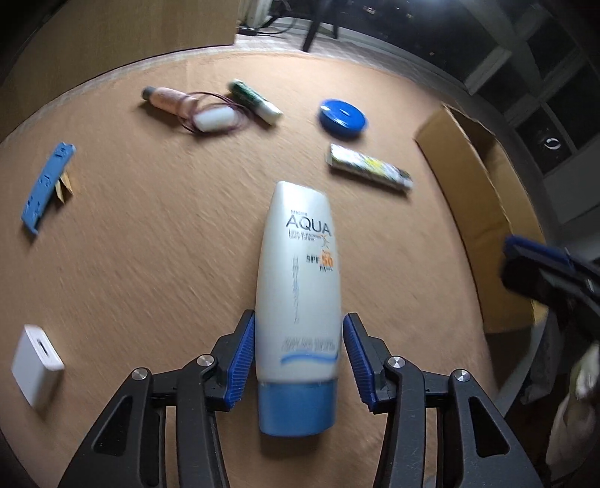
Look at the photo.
Find the distance between the spot at x=386, y=234 and the camera. No need to be exact. Answer: Roughly 167 millimeters
Find the distance between the spot at x=118, y=221 and the camera. No need to be exact. Answer: Roughly 115 millimeters
Find the distance between the white sunscreen bottle seen at x=298, y=270 and the camera. No need to be exact. Answer: Roughly 106 millimeters
